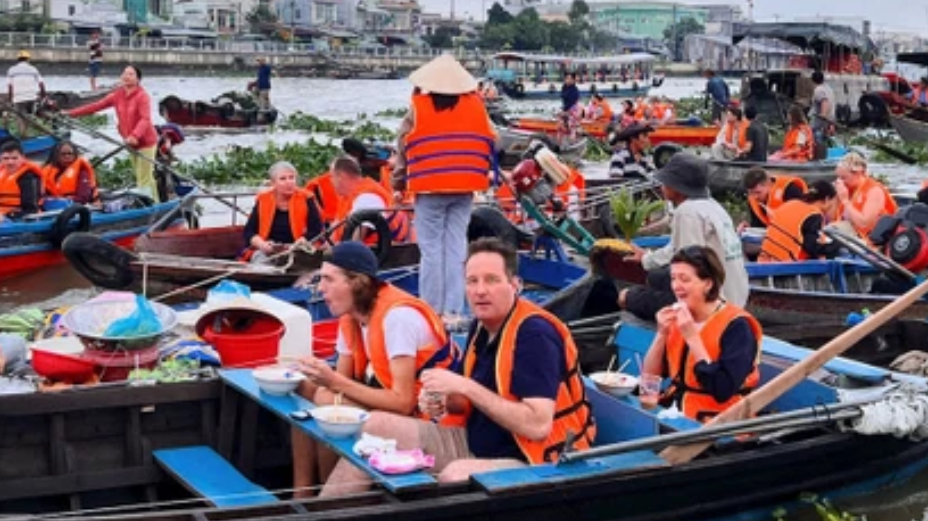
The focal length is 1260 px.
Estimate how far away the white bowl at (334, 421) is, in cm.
603.1
